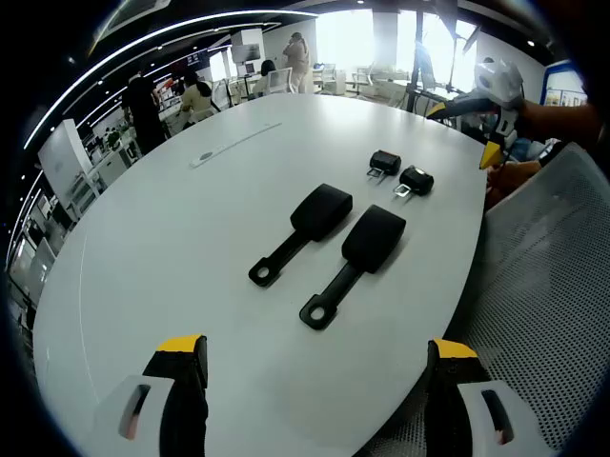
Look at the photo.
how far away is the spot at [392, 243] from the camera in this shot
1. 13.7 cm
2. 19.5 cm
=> 2
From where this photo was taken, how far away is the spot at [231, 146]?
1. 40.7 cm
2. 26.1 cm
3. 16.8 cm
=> 1
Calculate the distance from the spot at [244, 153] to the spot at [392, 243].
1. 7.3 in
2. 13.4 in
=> 2
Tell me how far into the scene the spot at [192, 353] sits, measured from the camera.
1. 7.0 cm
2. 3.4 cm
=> 1
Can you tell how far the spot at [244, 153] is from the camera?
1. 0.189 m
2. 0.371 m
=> 2
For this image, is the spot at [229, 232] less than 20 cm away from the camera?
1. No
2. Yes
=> 1
